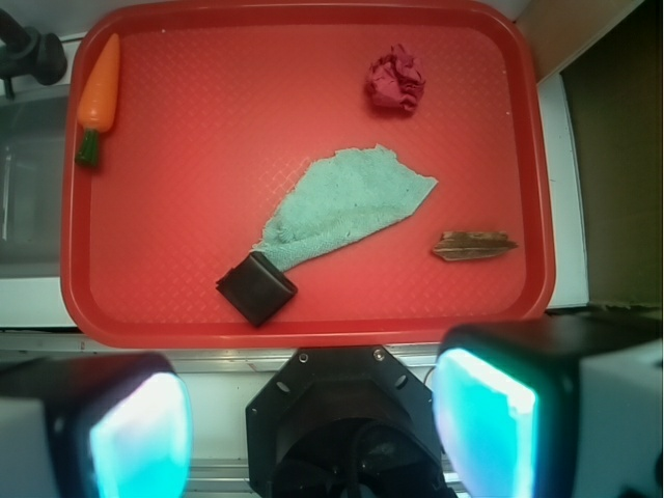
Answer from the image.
Measured side to side, is the wood chip larger than 4.8 cm? Return a boolean.
=> False
The wood chip length?
=> 6.9 cm
